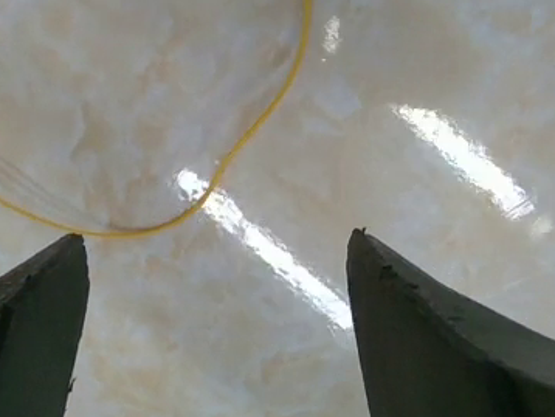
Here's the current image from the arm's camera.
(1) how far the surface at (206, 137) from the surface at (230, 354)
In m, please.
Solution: Around 0.106m
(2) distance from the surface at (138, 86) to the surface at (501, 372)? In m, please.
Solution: Around 0.182m
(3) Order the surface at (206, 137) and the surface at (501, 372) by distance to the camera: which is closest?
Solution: The surface at (501, 372)
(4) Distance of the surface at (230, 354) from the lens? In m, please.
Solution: Around 0.279m
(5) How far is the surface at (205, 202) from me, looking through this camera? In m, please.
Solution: Around 0.243m
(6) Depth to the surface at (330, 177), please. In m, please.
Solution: Around 0.226m
